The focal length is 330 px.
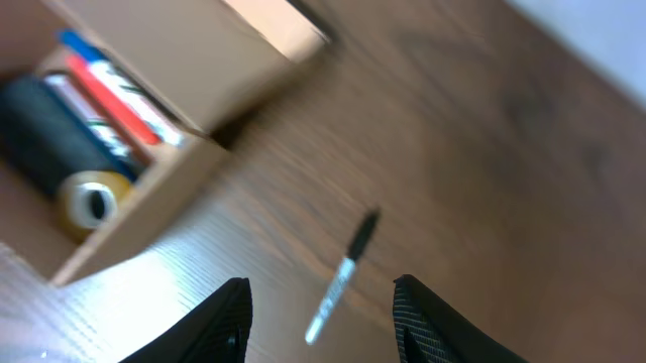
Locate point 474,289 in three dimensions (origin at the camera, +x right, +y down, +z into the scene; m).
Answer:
(0.153, 0.108, 0.321)

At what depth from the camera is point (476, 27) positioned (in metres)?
0.331

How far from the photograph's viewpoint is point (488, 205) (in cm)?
32.5

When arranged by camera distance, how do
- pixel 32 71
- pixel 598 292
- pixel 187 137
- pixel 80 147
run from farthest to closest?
1. pixel 598 292
2. pixel 32 71
3. pixel 80 147
4. pixel 187 137

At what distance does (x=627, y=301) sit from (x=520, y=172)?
6.72 inches

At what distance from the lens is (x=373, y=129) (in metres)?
0.322

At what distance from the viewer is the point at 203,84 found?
23.7 centimetres

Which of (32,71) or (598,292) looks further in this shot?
(598,292)

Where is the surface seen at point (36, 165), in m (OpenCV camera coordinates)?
(-0.239, -0.012, 0.274)

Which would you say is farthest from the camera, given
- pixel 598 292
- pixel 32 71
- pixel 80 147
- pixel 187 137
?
pixel 598 292

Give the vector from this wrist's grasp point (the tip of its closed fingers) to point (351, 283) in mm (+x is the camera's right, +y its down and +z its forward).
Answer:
(31, 65, 220)

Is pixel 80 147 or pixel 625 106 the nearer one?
pixel 80 147

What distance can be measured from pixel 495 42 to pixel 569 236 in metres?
0.211

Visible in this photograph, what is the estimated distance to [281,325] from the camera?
1.018 ft

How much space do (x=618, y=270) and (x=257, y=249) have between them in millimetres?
364

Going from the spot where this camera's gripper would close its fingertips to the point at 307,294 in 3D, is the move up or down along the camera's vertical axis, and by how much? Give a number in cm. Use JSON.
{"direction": "down", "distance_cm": 7.5}

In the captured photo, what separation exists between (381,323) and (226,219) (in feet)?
0.587

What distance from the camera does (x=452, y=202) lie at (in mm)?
323

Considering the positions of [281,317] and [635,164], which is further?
[635,164]

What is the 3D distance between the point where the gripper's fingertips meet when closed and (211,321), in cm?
3.6

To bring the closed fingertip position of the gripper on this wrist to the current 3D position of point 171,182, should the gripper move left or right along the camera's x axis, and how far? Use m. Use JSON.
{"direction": "left", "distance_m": 0.108}

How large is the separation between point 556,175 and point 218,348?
37.0 cm

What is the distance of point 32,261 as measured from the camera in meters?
0.212

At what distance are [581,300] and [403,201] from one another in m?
0.209

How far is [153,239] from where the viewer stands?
307mm

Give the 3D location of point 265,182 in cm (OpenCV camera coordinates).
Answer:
(-5.2, 0.2, 31.4)

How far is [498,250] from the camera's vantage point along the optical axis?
1.063 feet
